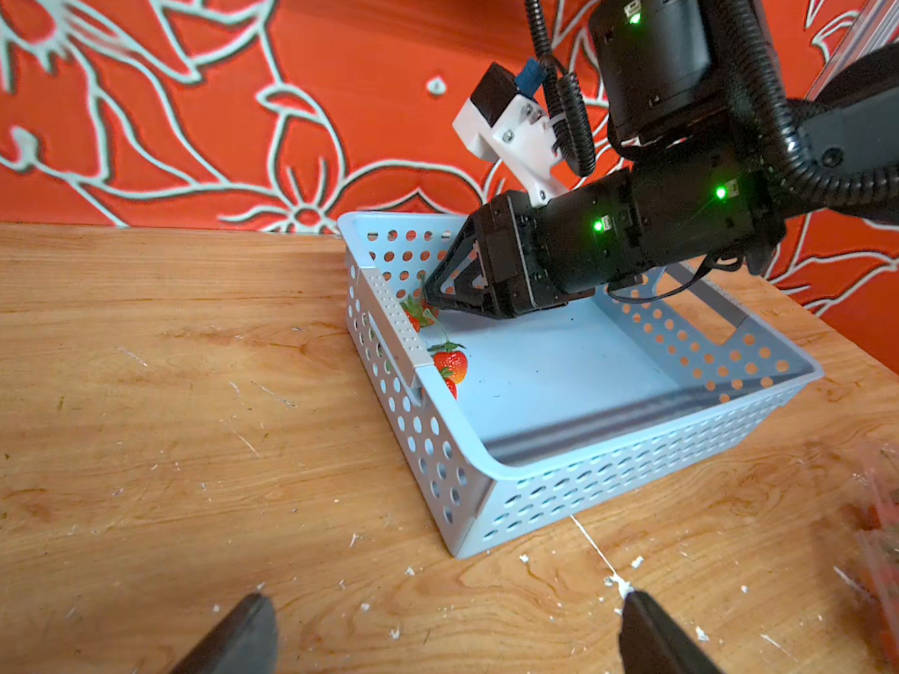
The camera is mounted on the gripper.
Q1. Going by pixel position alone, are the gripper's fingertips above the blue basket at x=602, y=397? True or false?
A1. False.

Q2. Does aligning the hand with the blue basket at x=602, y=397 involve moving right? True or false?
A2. true

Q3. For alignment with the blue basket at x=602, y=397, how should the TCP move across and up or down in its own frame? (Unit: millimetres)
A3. Move the gripper 123 millimetres right and 97 millimetres down.

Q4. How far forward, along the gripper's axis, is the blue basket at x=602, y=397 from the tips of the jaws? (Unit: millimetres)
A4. Looks like 242 millimetres.

